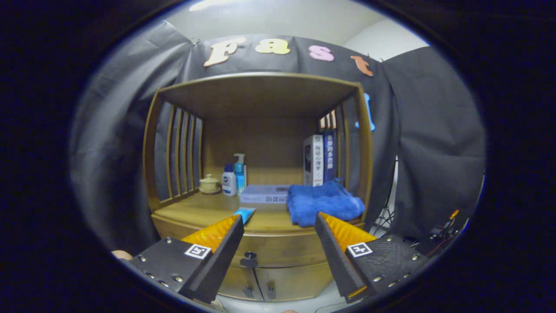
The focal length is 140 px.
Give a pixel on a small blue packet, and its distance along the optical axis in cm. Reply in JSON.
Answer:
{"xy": [245, 214], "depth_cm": 32.4}

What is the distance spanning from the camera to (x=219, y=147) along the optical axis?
0.601 m

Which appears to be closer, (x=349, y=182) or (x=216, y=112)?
(x=349, y=182)

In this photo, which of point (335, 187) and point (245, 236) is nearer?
point (245, 236)

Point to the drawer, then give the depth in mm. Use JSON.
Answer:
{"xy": [282, 250], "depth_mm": 256}

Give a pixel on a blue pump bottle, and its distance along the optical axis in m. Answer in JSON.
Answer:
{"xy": [239, 171], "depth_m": 0.530}

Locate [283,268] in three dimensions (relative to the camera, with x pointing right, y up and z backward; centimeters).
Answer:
(0.5, -30.0, -25.7)

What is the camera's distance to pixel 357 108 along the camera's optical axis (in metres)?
0.304

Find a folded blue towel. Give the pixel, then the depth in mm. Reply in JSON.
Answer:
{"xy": [323, 204], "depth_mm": 285}

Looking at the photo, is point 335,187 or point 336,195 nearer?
point 336,195

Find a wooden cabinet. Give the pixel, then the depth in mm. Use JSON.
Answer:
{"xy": [260, 256], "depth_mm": 253}

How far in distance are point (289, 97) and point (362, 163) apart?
303mm

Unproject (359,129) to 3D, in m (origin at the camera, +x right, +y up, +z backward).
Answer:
(0.192, 0.092, -0.305)

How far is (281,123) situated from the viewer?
627 millimetres

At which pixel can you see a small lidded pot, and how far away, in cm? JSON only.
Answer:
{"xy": [209, 184], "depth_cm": 49.7}

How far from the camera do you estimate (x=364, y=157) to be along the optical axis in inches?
11.58

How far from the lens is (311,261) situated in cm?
26.4

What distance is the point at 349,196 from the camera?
0.310m

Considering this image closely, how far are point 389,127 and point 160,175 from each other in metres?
1.473

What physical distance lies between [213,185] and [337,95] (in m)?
0.567

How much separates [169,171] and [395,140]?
1311 mm

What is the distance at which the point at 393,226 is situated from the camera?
0.740m

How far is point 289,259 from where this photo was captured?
259 mm
